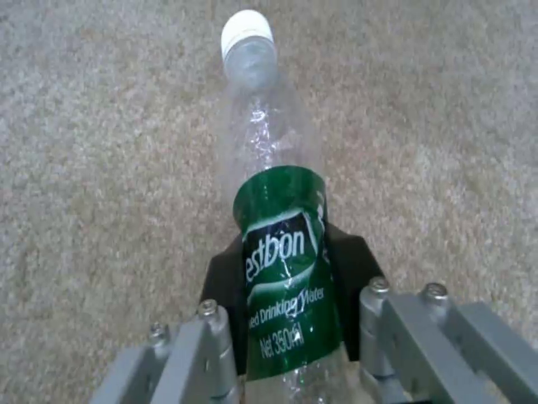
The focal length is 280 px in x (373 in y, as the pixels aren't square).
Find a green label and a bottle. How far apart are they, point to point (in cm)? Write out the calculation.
Green label: at (279, 205), depth ≈ 10.3 cm
Bottle: at (269, 143), depth ≈ 11.7 cm
Offset across the image ≈ 2.0 cm
Depth offset = 11.7 - 10.3 = 1.4 cm
Total distance = sqrt(offset across the image^2 + depth offset^2) = sqrt(2.0^2 + 1.4^2) = 2.4 cm
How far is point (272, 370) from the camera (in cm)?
9.2
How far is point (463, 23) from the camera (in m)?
0.25
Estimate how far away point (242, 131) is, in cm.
12.4
